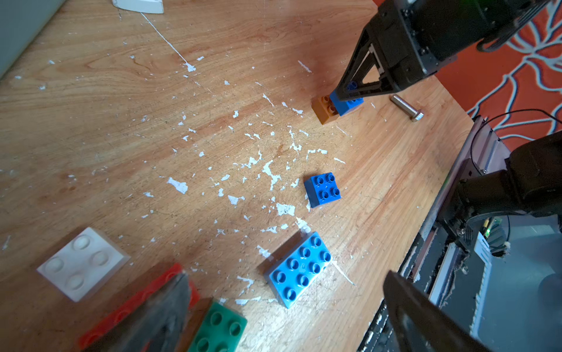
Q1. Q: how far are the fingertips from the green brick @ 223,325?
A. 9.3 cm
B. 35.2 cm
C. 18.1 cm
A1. A

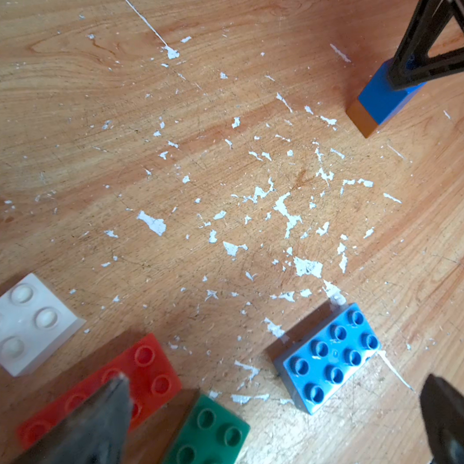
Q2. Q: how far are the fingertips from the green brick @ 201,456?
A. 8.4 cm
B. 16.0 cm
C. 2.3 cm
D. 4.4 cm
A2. A

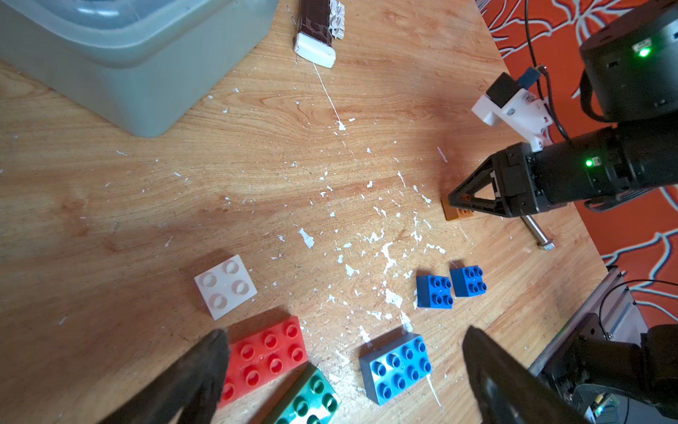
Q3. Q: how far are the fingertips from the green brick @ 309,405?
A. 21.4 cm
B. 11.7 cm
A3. B

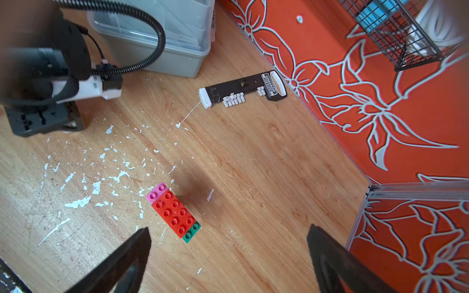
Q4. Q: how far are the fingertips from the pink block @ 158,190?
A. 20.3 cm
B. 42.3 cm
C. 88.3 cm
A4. A

